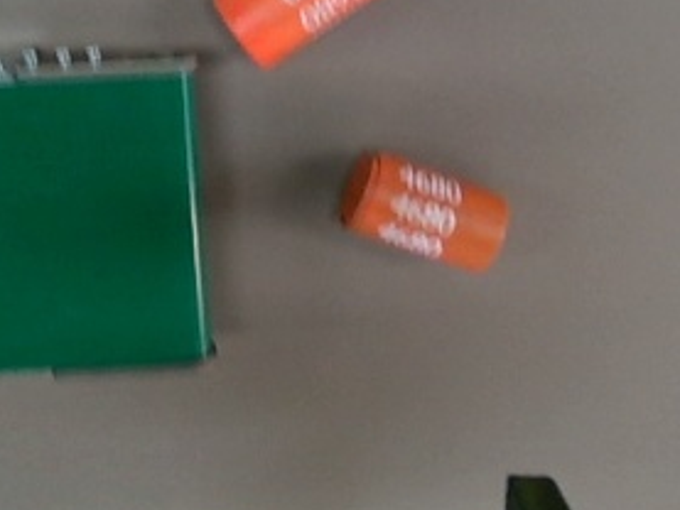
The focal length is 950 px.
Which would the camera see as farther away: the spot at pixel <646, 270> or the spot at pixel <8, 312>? spot at pixel <646, 270>
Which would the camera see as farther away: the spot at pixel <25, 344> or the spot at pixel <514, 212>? spot at pixel <514, 212>
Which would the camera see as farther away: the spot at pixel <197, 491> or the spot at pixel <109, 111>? spot at pixel <197, 491>
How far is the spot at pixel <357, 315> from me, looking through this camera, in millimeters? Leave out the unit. 564
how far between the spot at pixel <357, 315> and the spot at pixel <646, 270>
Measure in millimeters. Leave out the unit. 173
